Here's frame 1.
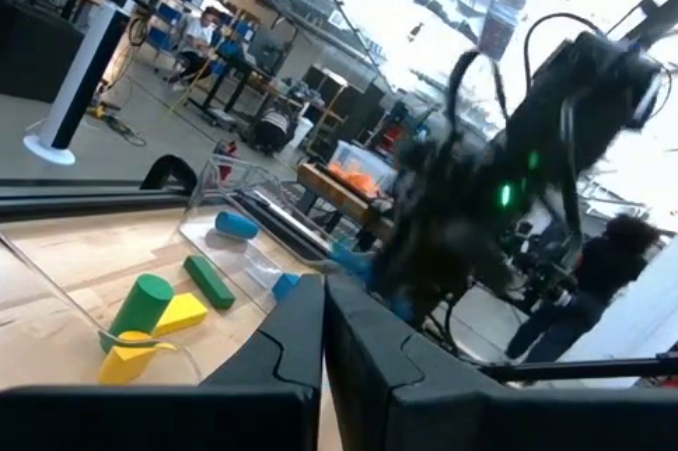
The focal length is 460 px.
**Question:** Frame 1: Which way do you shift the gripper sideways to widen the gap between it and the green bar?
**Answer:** right

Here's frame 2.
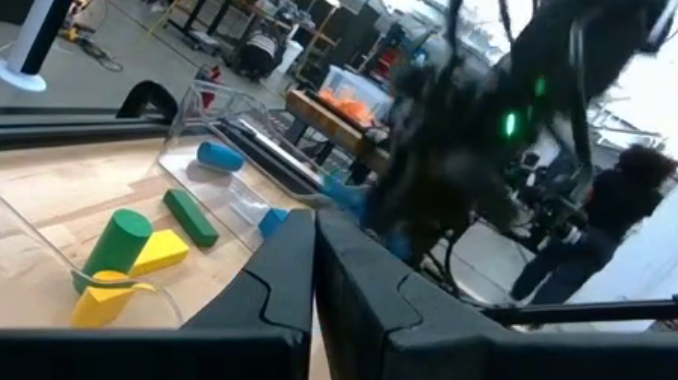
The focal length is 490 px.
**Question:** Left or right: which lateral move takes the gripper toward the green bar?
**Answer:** left

